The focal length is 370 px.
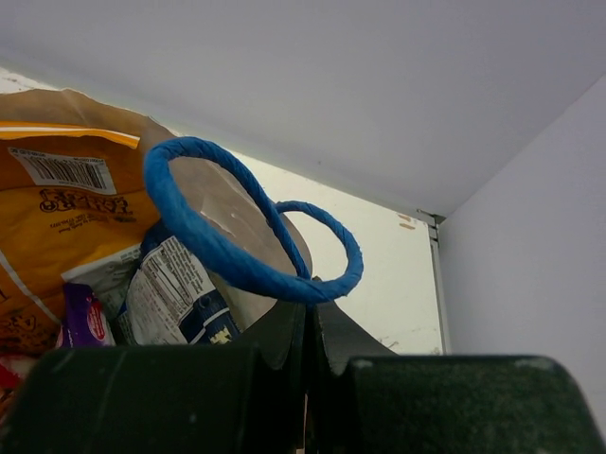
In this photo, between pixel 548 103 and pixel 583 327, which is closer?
pixel 583 327

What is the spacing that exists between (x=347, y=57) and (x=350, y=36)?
2.8 cm

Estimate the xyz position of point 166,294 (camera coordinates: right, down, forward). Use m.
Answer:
(-0.097, 0.041, 0.249)

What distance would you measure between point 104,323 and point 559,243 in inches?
20.39

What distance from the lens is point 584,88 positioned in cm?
49.9

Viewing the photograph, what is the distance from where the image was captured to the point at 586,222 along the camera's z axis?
449 mm

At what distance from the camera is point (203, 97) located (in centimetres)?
57.0

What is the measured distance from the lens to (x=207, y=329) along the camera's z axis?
0.235 meters

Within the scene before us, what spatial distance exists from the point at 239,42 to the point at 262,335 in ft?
1.659

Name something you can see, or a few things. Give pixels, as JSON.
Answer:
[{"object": "blue cord handles", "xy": [213, 236]}]

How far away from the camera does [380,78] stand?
51.9 centimetres

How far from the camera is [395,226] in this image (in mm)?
644

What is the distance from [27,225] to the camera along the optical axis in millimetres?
212

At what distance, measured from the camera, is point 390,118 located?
0.567 meters

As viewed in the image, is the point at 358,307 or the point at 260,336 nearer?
the point at 260,336

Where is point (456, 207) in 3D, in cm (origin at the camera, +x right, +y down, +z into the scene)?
(27.7, -4.8, 70.3)

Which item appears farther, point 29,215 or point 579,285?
point 579,285

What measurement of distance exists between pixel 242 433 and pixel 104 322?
11.08 inches
